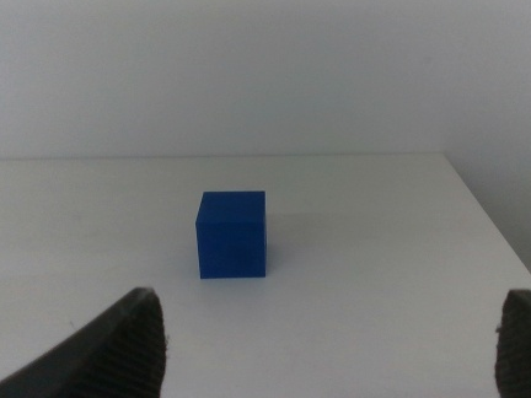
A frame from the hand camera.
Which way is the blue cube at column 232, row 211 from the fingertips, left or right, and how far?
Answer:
Left: 6.0 cm.
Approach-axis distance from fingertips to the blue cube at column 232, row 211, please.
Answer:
~28.2 cm.
